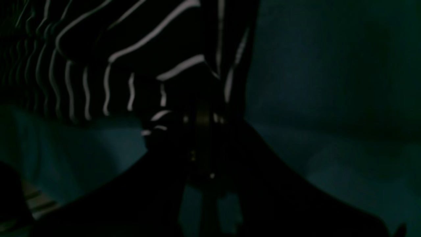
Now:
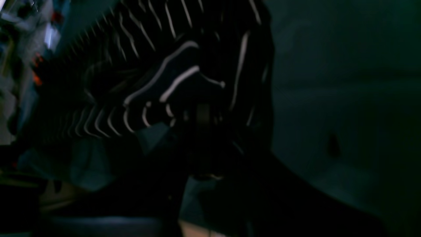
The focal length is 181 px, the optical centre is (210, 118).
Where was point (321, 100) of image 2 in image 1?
[416, 177]
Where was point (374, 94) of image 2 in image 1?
out of view
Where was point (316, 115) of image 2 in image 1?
[398, 199]
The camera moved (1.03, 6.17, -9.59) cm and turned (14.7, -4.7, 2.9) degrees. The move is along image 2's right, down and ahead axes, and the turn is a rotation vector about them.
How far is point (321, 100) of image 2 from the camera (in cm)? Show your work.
Same point in image 1: (416, 177)
Lens distortion: too large to triangulate
Depth ~ 16.7 cm
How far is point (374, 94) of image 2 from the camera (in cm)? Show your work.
Same point in image 1: out of view, so can't triangulate
Depth ~ 14.9 cm
